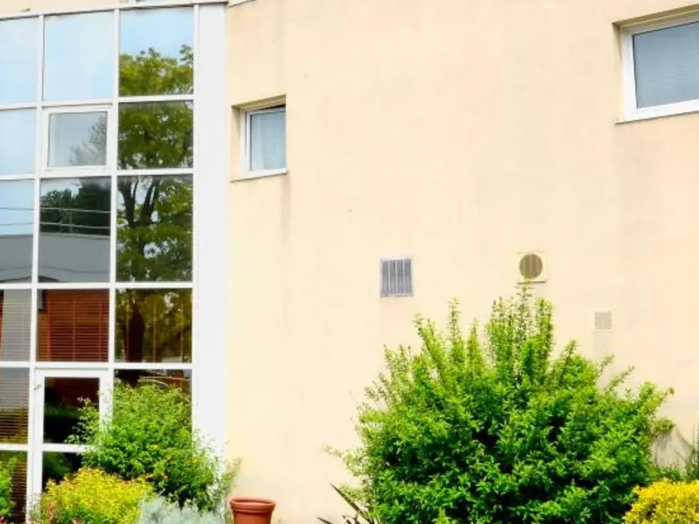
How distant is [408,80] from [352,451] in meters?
4.77

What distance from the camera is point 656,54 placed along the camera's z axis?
12.1 metres

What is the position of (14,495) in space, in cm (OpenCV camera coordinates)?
(-481, 337, 1464)

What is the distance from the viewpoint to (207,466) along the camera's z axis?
46.6 ft

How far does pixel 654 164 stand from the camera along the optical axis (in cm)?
1180

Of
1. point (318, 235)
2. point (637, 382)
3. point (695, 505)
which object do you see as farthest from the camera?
point (318, 235)

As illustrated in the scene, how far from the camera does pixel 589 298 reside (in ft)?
39.8

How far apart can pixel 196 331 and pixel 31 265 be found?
268cm

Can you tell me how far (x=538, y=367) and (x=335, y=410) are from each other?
151 inches

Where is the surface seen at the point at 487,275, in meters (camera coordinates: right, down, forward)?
(1.57, 0.14, 12.84)

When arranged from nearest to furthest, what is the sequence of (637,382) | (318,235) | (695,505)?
(695,505) < (637,382) < (318,235)

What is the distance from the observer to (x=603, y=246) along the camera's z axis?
39.6ft

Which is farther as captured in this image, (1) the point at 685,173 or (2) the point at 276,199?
(2) the point at 276,199

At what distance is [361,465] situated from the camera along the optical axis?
470 inches

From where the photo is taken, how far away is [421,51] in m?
13.4

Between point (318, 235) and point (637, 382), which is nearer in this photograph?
point (637, 382)

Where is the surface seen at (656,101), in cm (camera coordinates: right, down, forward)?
(330, -178, 1207)

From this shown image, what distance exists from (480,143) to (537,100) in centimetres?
84

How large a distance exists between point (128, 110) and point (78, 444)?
4977 millimetres

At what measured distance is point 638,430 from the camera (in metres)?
10.8

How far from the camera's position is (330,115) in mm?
14243

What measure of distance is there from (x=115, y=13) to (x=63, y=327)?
192 inches
